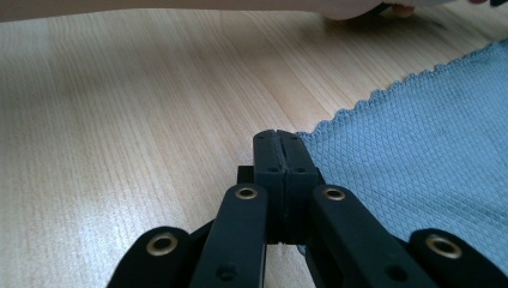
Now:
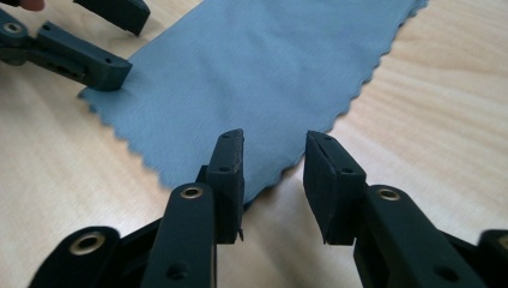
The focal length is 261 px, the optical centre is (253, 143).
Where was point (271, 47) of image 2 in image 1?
out of view
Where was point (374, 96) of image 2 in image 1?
out of view
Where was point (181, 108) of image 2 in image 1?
out of view
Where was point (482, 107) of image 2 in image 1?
out of view
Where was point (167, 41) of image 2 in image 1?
out of view
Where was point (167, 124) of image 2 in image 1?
out of view
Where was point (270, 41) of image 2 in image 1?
out of view
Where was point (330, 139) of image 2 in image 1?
on the gripper
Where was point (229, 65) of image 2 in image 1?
out of view
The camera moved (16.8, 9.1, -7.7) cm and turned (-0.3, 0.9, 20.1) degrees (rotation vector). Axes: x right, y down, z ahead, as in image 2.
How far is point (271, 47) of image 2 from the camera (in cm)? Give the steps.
In image 1: out of view, so can't triangulate
Depth ≈ 16.1 cm
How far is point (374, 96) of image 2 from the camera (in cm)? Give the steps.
In image 1: out of view, so can't triangulate
Depth ≈ 13.7 cm
